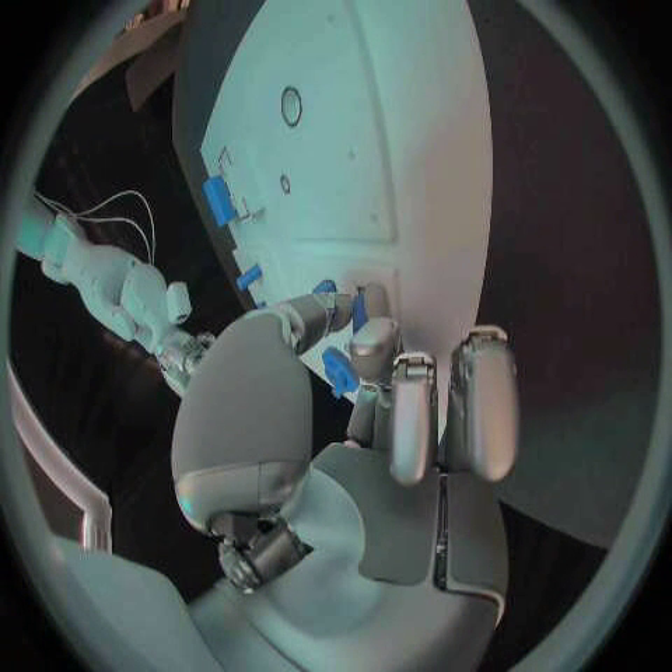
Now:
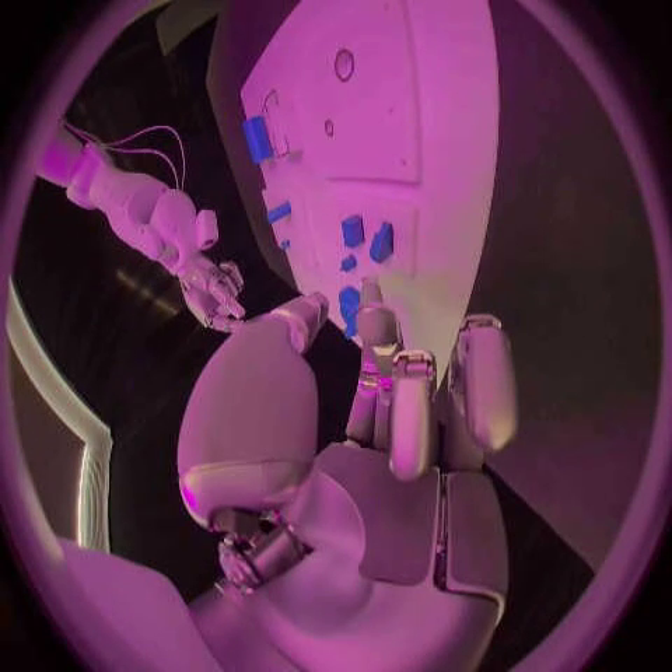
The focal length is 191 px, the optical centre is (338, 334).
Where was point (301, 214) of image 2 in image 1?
[273, 278]
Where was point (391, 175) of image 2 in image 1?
[361, 233]
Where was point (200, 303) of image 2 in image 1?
[180, 381]
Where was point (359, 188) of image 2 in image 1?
[326, 249]
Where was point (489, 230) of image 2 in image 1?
[485, 282]
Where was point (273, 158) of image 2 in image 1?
[236, 221]
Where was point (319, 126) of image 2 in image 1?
[276, 183]
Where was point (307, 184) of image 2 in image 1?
[273, 246]
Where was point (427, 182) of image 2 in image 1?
[405, 235]
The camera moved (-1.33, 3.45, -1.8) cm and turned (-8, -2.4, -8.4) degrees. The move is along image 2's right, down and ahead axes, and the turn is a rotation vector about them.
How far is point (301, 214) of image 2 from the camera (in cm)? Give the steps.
In image 1: (273, 278)
Lens distortion: too large to triangulate
Depth ~ 26.4 cm
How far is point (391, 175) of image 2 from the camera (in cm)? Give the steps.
In image 1: (361, 233)
Lens distortion: too large to triangulate
Depth ~ 12.9 cm
